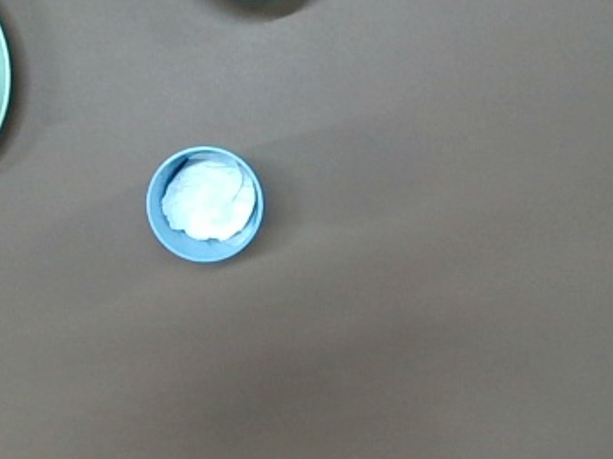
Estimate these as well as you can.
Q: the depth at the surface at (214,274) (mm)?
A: About 573 mm
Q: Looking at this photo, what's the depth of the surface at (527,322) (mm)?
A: About 590 mm
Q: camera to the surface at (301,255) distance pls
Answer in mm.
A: About 574 mm
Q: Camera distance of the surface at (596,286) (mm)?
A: About 589 mm
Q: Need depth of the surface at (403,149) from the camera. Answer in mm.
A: About 566 mm
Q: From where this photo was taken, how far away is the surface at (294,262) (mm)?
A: About 574 mm
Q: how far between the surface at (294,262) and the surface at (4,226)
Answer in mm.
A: About 243 mm
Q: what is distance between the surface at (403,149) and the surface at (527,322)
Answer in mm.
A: About 182 mm
